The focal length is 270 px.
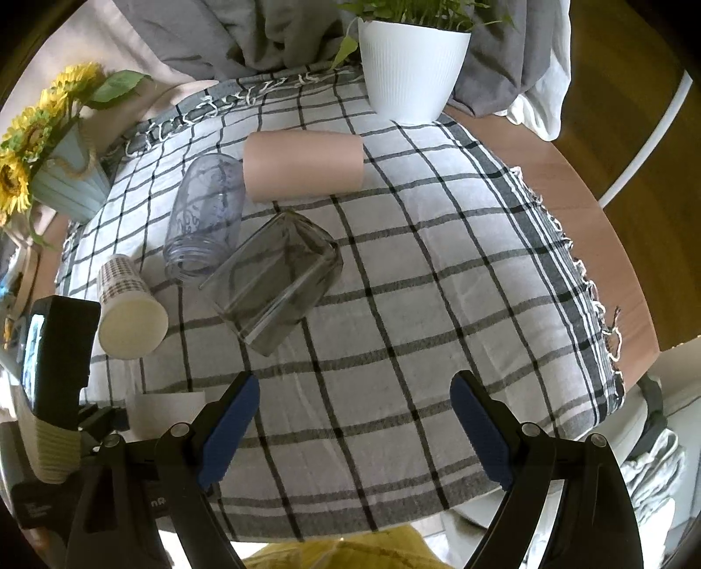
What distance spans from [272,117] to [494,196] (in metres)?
0.326

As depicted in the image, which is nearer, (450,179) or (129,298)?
(129,298)

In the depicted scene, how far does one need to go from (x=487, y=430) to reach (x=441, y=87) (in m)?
0.366

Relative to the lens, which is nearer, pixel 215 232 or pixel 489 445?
pixel 489 445

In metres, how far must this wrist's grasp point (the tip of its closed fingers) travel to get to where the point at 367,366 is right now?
0.073

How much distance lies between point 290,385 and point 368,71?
37.5 cm

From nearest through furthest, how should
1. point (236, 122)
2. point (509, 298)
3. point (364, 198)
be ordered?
point (509, 298) → point (364, 198) → point (236, 122)

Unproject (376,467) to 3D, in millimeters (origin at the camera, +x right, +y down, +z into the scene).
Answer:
(16, 124, 172)

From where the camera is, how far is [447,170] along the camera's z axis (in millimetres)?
272

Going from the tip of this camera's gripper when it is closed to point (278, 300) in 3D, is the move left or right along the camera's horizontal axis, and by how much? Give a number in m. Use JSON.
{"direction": "left", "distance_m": 0.048}

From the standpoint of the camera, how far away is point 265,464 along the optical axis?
0.173 m

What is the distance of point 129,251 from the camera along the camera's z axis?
0.808 ft

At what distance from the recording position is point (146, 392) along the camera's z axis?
7.48 inches

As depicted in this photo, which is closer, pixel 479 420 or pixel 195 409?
pixel 479 420

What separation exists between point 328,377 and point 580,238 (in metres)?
0.343

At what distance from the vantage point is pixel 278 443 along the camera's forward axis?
0.587 feet

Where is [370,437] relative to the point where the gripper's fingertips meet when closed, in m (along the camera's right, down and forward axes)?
(0.011, 0.065, 0.052)

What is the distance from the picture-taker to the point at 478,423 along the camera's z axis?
0.081 metres

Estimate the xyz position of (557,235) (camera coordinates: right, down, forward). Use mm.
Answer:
(231, -74, 237)

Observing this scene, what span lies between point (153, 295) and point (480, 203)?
1.181 ft

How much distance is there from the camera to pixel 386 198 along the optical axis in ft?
0.841

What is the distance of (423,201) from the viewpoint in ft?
0.834

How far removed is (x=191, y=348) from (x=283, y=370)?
91 millimetres

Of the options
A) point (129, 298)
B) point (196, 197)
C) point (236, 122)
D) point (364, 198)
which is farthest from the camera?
point (236, 122)

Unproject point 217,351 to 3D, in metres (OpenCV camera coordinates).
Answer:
(-0.116, 0.044, 0.205)

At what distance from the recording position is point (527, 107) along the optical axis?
0.303 m

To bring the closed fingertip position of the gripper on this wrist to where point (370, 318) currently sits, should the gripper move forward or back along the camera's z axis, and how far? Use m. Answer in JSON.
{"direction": "forward", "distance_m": 0.084}
